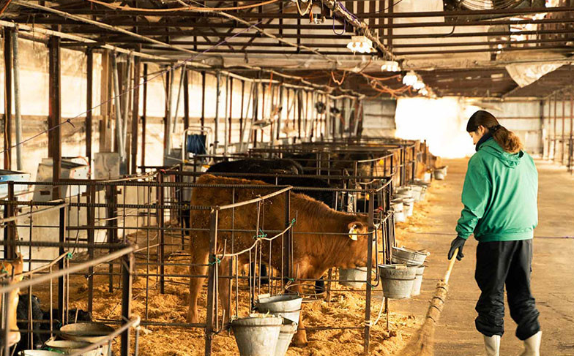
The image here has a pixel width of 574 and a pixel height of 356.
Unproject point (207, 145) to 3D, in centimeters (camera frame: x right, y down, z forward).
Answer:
(-195, -79, 1855)

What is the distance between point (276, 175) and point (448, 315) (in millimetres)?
2630

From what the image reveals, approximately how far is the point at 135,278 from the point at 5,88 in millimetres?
3281

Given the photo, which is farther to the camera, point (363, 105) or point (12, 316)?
point (363, 105)

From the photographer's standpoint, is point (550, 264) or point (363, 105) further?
point (363, 105)

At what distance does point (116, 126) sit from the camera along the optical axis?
46.1 ft

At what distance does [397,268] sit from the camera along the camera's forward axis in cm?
756

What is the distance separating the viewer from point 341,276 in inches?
342

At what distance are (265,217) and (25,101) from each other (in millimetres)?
5420

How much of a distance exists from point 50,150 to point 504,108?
4179 cm

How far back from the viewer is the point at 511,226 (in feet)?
22.1

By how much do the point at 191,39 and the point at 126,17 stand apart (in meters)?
4.01

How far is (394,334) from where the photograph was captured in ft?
25.9

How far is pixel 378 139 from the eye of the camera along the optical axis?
83.4 ft

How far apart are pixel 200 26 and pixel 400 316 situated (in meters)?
5.24

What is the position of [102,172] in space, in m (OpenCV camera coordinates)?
(-3.25, -0.10, 13.24)

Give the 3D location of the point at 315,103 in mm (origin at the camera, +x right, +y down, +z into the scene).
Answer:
(1399, -3710, 37694)

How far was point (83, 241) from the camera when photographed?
10.6m

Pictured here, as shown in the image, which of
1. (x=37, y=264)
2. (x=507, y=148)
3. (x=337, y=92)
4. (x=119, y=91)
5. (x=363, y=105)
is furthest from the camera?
(x=363, y=105)

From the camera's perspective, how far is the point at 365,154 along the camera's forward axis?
16410 mm

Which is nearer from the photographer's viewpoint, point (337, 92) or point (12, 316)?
point (12, 316)

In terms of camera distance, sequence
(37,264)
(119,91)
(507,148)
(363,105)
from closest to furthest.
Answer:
(507,148) < (37,264) < (119,91) < (363,105)

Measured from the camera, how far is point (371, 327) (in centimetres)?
815
